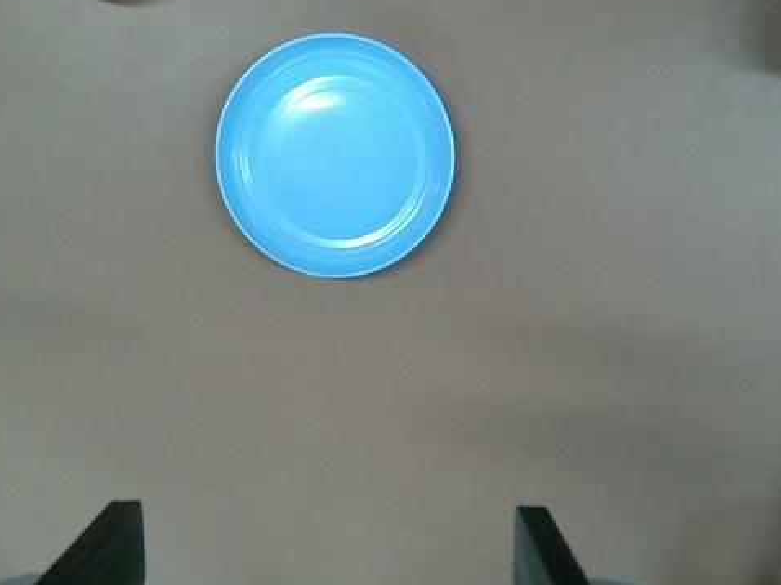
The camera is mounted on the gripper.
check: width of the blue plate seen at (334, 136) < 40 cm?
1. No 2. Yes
2
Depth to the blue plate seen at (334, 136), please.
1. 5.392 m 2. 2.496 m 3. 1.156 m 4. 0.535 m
4
